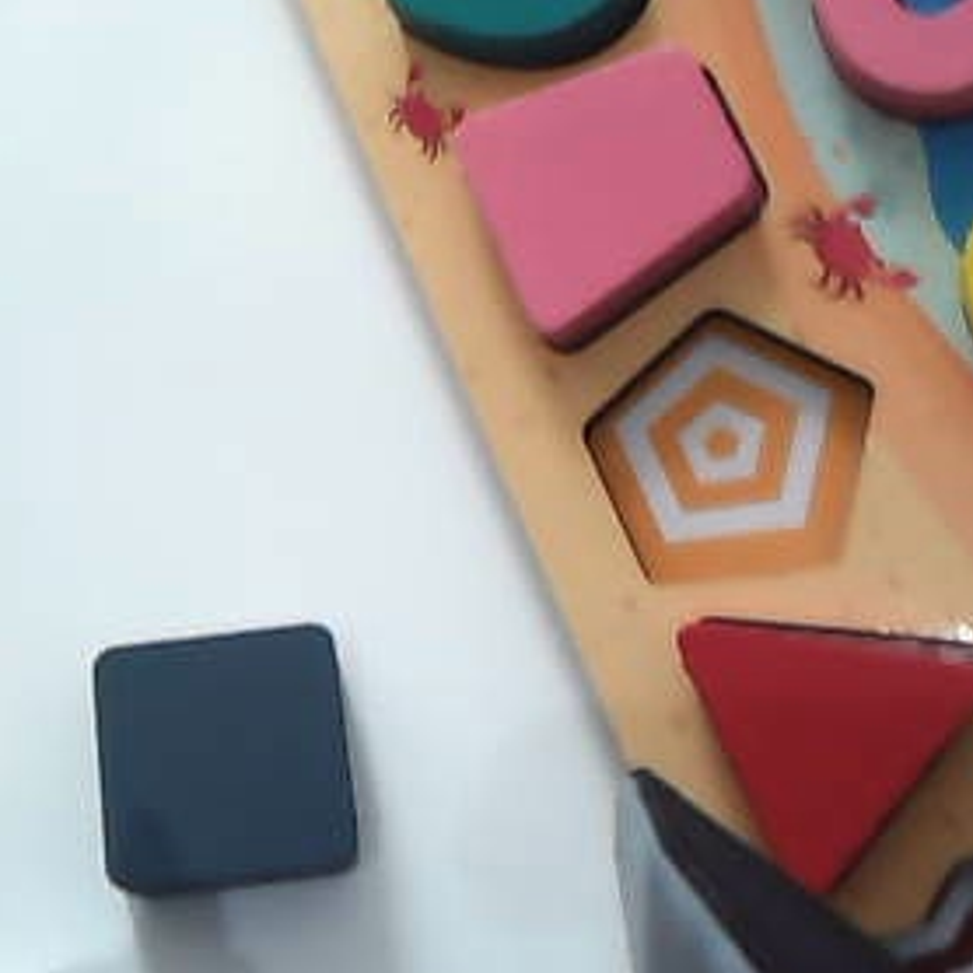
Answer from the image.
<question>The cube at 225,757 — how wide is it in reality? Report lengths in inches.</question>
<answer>Around 1.3 inches.</answer>
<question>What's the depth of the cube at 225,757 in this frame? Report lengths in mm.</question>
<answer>Around 202 millimeters.</answer>
